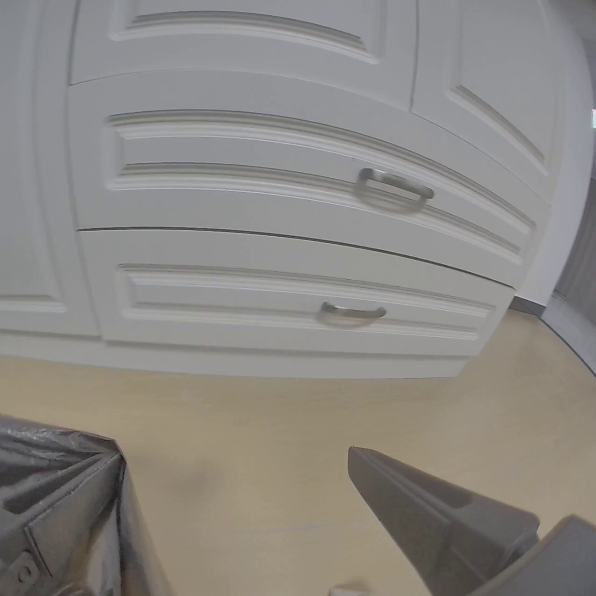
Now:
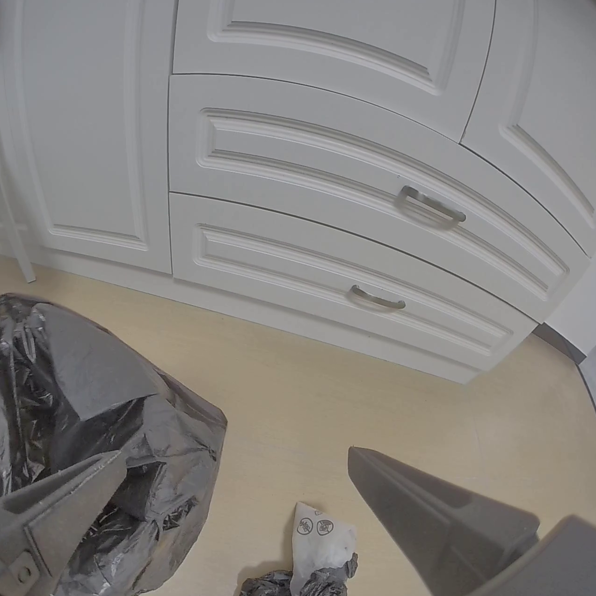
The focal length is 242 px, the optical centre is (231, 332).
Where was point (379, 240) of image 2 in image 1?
[343, 241]
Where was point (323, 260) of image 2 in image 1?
[281, 280]
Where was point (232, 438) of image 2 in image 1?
[221, 535]
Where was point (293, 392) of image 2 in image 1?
[282, 450]
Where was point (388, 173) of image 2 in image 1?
[340, 157]
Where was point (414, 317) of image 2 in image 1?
[395, 322]
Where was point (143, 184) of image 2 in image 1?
[47, 225]
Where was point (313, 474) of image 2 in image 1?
[339, 545]
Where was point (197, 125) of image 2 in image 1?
[102, 139]
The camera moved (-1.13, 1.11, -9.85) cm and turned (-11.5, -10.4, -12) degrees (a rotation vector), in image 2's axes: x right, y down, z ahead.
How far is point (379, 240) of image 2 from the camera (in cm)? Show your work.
Same point in image 1: (343, 241)
Lens distortion: too large to triangulate
Estimated depth ≈ 32.6 cm
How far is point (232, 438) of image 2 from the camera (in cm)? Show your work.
Same point in image 1: (221, 535)
Lens distortion: too large to triangulate
Estimated depth ≈ 38.0 cm
